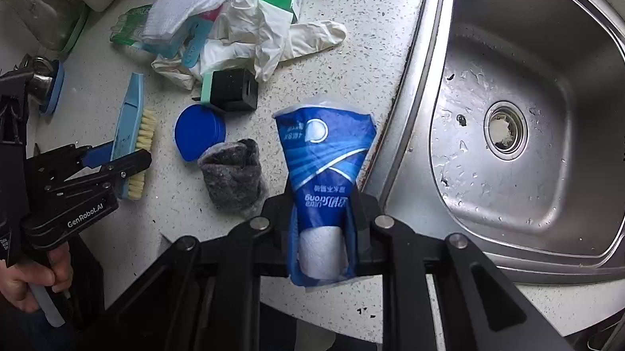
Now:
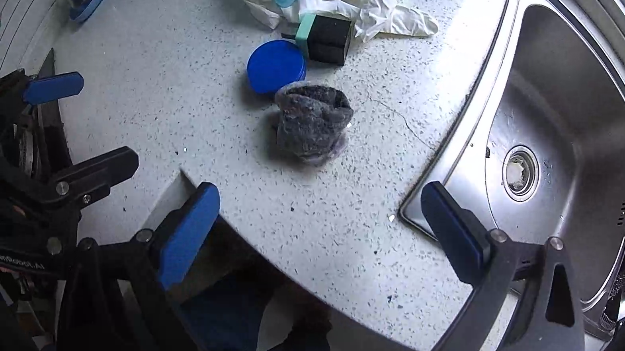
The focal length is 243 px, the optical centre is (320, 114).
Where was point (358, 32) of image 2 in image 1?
[257, 72]
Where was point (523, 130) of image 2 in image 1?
[498, 84]
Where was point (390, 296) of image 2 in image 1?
[360, 309]
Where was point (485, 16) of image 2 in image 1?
out of view
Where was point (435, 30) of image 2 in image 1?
[342, 36]
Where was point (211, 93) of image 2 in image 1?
[161, 164]
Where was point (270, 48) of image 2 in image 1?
[188, 116]
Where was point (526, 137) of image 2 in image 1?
[504, 91]
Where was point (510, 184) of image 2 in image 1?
[497, 143]
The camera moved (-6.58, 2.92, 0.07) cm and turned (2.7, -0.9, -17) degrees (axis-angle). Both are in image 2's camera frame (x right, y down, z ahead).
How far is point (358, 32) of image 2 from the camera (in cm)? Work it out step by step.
In image 1: (257, 72)
Lens distortion: small
Without the rotation = (257, 72) rotated by (-2.7, 0.9, 17) degrees = (275, 68)
Parallax in x = 275 - 358 = -83 px
Pixels from centre = 275 - 320 = -45 px
Depth = (focal length · move right - pixels from centre · move ahead) / parallax = (243 · (-6.58) - (-45) · 0.07) / (-83) = (-1598.94 - (-3.15)) / (-83) = -1595.79 / (-83) = 19.2 cm
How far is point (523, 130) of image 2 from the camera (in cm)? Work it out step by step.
In image 1: (498, 84)
Lens distortion: too large to triangulate
Estimated depth ≈ 35.4 cm
